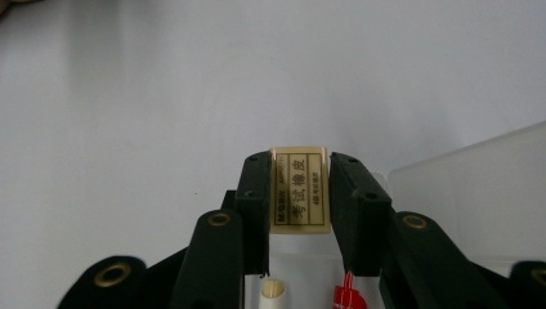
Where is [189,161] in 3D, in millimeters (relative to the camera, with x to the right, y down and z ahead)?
(-51, 5, 174)

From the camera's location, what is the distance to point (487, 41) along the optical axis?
7.72 inches

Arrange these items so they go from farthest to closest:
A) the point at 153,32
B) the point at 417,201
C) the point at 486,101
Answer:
the point at 153,32 > the point at 486,101 > the point at 417,201

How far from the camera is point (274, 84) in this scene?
0.626ft

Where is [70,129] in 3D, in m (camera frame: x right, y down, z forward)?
(-0.135, -0.017, 0.185)

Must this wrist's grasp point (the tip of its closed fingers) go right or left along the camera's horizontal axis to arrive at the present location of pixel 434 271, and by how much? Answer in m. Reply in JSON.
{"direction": "right", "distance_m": 0.021}

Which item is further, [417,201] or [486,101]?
[486,101]

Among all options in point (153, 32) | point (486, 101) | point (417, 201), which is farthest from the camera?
point (153, 32)

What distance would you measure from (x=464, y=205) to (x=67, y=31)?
0.984 ft

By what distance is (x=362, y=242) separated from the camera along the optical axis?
2.74 inches

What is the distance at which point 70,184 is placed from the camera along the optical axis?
0.564ft

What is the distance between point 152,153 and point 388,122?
151 millimetres

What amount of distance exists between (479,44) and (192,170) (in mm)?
215

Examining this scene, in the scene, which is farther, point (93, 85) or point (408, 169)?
point (93, 85)

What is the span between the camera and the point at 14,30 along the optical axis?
21.7 centimetres

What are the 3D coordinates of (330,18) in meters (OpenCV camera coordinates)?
(0.043, -0.102, 0.209)

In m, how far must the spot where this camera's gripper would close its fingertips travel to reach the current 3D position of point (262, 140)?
0.07

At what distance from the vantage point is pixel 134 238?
159 millimetres

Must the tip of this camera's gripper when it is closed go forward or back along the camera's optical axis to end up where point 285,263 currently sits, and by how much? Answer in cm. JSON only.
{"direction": "forward", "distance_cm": 3.9}

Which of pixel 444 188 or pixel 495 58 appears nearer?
pixel 444 188

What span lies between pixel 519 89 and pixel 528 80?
0.01 metres

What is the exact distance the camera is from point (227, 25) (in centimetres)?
21.1

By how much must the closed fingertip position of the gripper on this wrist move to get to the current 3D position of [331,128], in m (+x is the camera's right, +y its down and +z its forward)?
(0.029, -0.023, 0.066)

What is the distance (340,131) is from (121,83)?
0.15m

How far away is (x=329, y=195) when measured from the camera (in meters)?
0.09

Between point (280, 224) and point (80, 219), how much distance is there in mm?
140

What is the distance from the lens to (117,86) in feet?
0.64
